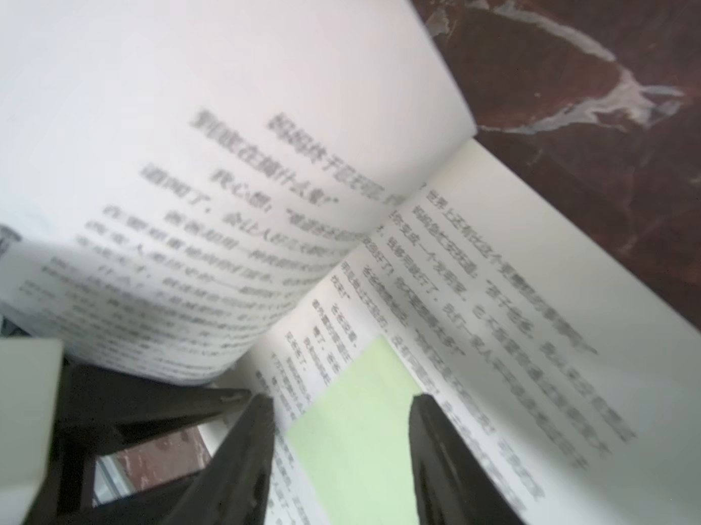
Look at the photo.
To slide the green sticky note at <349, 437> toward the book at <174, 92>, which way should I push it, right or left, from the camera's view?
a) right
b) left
b
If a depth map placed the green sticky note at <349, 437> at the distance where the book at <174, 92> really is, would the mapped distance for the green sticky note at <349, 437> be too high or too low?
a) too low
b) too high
a
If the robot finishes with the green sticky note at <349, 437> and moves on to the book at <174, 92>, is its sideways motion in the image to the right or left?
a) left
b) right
a
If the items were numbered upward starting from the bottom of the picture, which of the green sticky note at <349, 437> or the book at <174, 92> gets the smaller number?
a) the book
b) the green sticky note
b
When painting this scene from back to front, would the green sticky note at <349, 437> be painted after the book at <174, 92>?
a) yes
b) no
b
